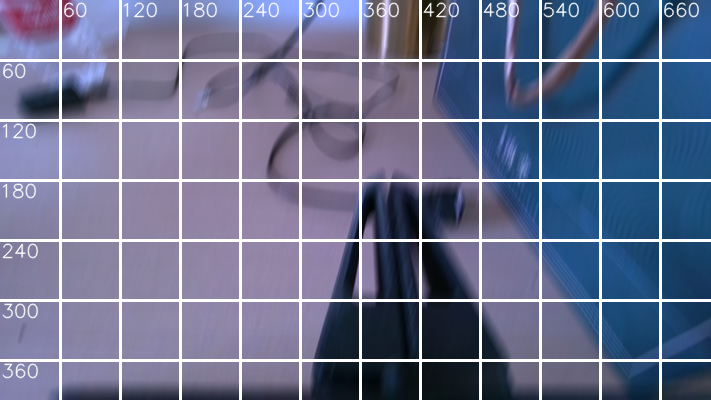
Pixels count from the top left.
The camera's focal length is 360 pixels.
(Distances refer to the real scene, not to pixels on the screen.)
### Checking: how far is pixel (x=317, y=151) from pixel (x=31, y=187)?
A straight line from pixel (x=317, y=151) to pixel (x=31, y=187) would be 25.5 centimetres long.

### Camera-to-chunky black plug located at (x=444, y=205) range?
The z-distance from the camera to the chunky black plug located at (x=444, y=205) is 28.0 centimetres.

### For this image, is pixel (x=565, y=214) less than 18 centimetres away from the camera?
Nope

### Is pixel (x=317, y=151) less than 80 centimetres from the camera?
Yep

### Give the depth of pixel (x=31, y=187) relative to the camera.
From the viewpoint of this photo, pixel (x=31, y=187) is 31.9 centimetres away.

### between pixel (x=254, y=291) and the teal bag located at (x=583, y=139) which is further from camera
Ranking pixel (x=254, y=291) and the teal bag located at (x=583, y=139) by depth, the farther comes out as pixel (x=254, y=291).

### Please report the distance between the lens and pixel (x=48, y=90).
The distance from the camera to pixel (x=48, y=90) is 38.5 centimetres.

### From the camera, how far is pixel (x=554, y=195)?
From where the picture was taken, pixel (x=554, y=195) is about 23.9 centimetres away.

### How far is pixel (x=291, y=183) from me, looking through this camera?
The camera sees pixel (x=291, y=183) at a depth of 32.0 centimetres.

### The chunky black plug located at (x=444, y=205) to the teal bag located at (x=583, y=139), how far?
The teal bag located at (x=583, y=139) lies at a distance from the chunky black plug located at (x=444, y=205) of about 10.5 centimetres.

